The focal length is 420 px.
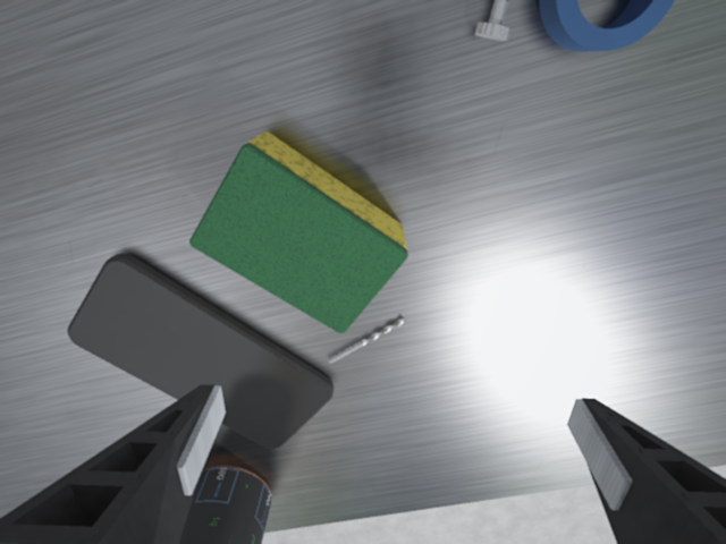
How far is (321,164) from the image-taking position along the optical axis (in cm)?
21.4

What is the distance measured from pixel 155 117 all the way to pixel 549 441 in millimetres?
323

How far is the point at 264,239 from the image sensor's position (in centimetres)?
19.2

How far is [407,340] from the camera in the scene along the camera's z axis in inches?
10.33

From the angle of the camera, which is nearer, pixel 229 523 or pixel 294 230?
pixel 294 230

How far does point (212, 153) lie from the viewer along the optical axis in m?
0.213

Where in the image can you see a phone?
(195, 350)

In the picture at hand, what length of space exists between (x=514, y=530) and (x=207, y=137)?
188.2 cm

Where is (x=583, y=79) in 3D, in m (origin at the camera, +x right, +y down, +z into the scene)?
(0.103, -0.089, 0.193)

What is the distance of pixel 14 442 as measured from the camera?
1.029 ft

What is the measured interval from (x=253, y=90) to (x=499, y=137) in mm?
122

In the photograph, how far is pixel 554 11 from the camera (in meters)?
0.169

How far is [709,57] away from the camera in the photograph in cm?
18.8

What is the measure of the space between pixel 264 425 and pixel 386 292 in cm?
13.1

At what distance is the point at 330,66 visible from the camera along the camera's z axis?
7.61 inches

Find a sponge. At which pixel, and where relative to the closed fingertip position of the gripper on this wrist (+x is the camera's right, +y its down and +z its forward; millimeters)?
(300,234), offset (-38, -54, 76)

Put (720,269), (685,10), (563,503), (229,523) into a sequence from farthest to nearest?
(563,503) > (229,523) > (720,269) > (685,10)

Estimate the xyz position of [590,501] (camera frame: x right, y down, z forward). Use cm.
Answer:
(83.1, 83.9, 151.8)

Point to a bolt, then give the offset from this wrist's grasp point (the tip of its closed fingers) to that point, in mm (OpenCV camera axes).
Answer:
(495, 23), offset (47, -141, 62)

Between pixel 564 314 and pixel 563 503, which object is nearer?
pixel 564 314
